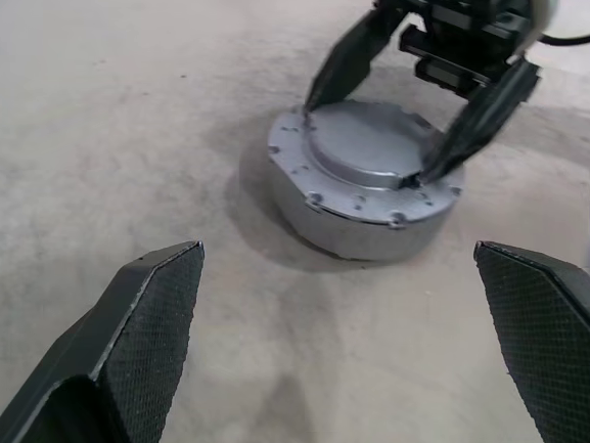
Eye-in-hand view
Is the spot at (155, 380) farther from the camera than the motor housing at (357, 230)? No
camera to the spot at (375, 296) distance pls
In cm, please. 17.8
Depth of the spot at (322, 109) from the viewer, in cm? 20.4
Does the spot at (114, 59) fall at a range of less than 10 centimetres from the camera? No
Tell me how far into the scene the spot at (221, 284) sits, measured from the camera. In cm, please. 17.6
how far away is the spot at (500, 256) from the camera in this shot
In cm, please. 9.0
